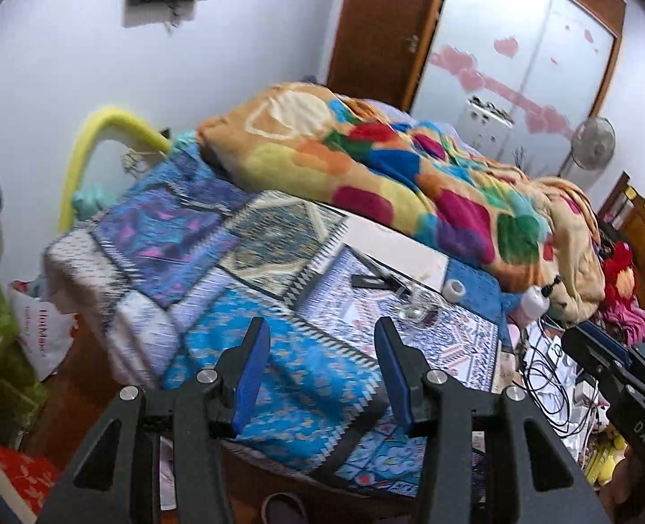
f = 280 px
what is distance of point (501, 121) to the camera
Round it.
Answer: 135 centimetres
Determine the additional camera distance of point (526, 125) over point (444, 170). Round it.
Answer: 93 centimetres
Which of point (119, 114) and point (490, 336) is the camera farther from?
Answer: point (119, 114)
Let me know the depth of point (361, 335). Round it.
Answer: 38 centimetres
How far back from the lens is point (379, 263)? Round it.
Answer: 48 centimetres
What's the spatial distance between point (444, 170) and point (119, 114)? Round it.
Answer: 121 centimetres
